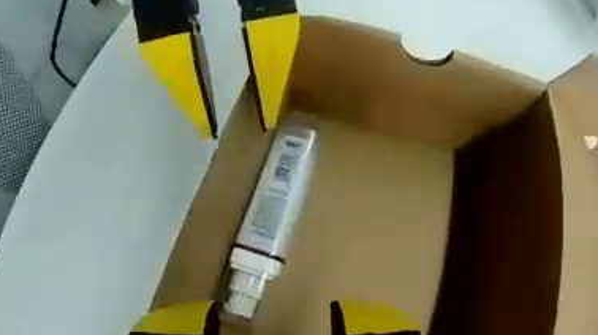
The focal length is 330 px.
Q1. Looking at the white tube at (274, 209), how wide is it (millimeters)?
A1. 26 millimeters

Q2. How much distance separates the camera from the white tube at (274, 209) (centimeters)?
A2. 17.5 centimeters

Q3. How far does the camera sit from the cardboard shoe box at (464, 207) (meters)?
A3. 0.194 meters

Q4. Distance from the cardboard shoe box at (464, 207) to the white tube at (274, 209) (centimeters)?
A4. 12.8 centimeters

